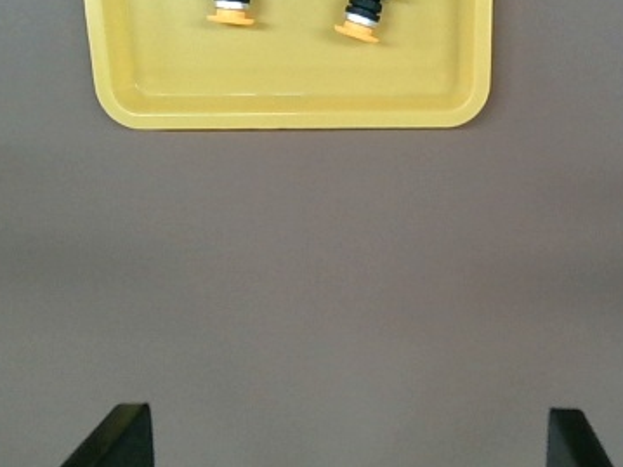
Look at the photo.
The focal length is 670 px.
Q1. how far away is the point at x=99, y=466 from the point at x=526, y=351
I need it in inches. Answer in a sentence.
A1. The vector from the point at x=526, y=351 to the point at x=99, y=466 has a length of 22.3 inches.

Q2. how far away is the point at x=479, y=381 from the point at x=321, y=393
I need it in inches. Answer in a sentence.
A2. The vector from the point at x=321, y=393 to the point at x=479, y=381 has a length of 6.2 inches.

Q3. how far away is the point at x=195, y=419 from the point at x=183, y=245
I need it in inches. Answer in a sentence.
A3. The vector from the point at x=183, y=245 to the point at x=195, y=419 has a length of 7.3 inches.

Q4. Estimate the distance from the camera to the point at x=106, y=190. I need it in inches. Answer in a sentence.
A4. From the viewpoint of this photo, the point at x=106, y=190 is 25.5 inches away.

Q5. Is distance camera to the point at x=195, y=419 smaller than 52 inches? (yes/no)
A5. yes

